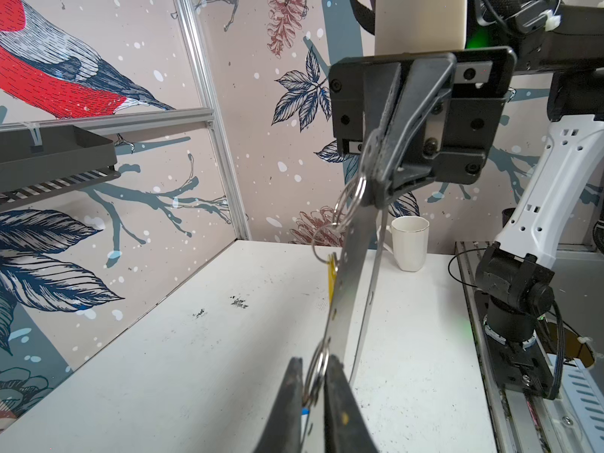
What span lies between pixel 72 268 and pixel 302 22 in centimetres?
73.5

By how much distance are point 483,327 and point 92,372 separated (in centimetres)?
72.9

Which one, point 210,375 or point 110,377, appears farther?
point 110,377

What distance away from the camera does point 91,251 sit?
583mm

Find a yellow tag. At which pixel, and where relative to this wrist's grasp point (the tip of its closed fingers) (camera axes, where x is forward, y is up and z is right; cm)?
(332, 270), offset (0.3, 3.3, 0.9)

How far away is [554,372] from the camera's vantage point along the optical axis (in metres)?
0.351

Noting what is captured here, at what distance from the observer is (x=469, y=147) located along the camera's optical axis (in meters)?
0.151

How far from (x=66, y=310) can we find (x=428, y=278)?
2.562 ft

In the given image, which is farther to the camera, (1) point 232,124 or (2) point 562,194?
(1) point 232,124

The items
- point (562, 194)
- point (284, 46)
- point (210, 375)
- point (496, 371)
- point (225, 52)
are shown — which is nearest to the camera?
point (562, 194)

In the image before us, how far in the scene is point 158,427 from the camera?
0.397 metres

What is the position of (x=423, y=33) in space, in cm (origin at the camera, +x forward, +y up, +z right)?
(13.9, 10.2, 6.9)

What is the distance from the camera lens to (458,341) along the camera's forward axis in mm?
434

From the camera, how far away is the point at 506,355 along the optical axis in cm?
38.5

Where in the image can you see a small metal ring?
(317,368)

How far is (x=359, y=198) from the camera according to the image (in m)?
0.102

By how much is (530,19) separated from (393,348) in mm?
433

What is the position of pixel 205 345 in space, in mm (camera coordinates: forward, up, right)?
(525, -223, -193)

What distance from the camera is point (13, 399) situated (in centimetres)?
47.8
